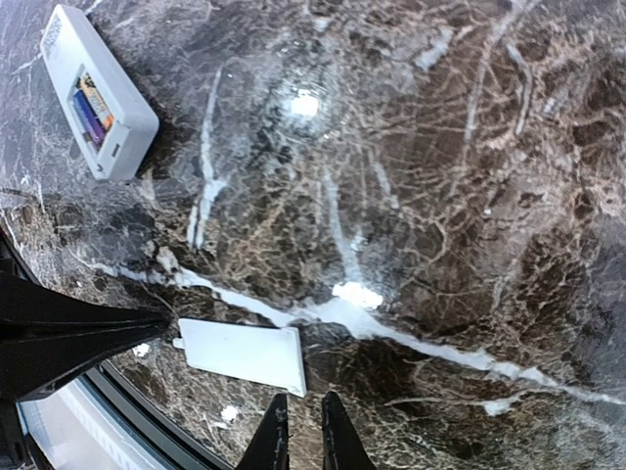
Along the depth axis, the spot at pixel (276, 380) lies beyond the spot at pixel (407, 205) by 1.1 in.
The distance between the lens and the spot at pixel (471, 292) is 3.4 in.
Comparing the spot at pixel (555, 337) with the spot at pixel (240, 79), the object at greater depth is the spot at pixel (240, 79).
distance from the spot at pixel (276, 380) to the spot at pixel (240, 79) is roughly 4.4 in
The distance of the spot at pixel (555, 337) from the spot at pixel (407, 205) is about 2.3 in.
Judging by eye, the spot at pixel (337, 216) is 4.0 in from the camera.
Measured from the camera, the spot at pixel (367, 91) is 3.6 in away.
